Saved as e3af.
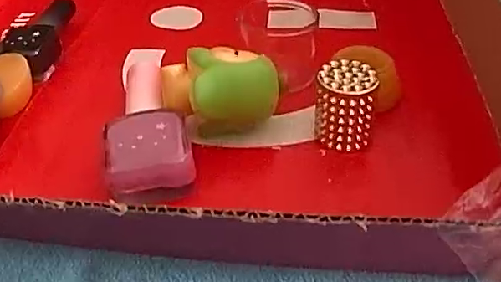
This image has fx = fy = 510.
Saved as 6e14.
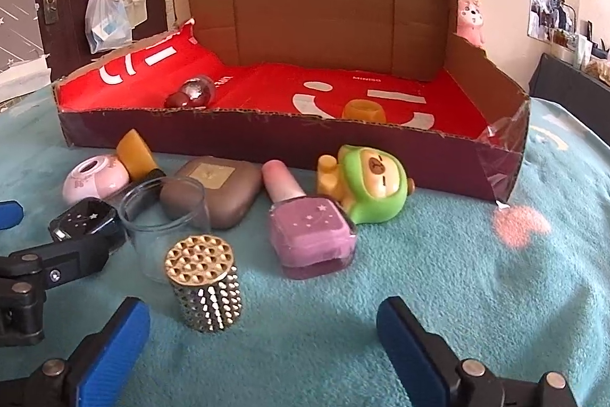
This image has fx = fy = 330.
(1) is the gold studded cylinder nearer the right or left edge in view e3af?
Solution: right
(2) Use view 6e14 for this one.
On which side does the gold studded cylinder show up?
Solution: left
